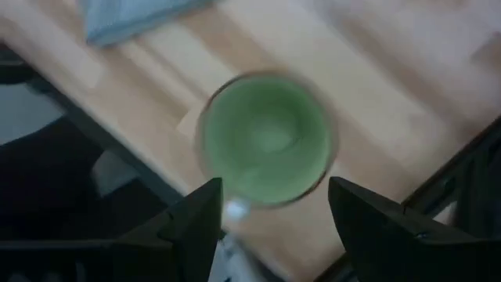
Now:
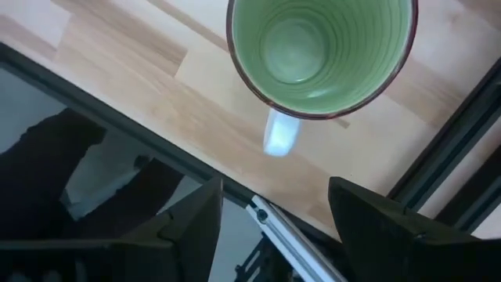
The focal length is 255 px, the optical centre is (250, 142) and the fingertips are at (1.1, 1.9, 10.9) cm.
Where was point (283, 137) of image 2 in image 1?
[239, 205]
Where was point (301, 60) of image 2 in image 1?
[274, 137]
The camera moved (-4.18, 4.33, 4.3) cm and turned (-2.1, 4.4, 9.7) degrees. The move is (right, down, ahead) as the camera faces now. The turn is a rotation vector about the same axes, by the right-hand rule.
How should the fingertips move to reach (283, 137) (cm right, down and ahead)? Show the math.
In image 1: (239, 205)
Lens distortion: small
Without the rotation = (239, 205) rotated by (2.1, -4.4, -9.7) degrees = (230, 198)
Disparity in y = 198 - 137 = 61 px
Pixels from centre = 198 - 142 = 56 px
Depth = (focal length · move down - pixels from centre · move ahead) / disparity = (255 · 4.33 - 56 · 4.3) / 61 = (1104.15 - 240.8) / 61 = 863.35 / 61 = 14.2 cm
Right of the camera = (x - centre x) · depth / focal length = (283 - 250) · 14.2 / 255 = 1.8 cm
Down from the camera = (y - centre y) · depth / focal length = (137 - 142) · 14.2 / 255 = -0.3 cm
Offset = (right, down, depth) - fingertips = (1.8, -0.3, 14.2) - (1.1, 1.9, 10.9) = (0.7, -2.2, 3.3) cm
Between the fingers? no
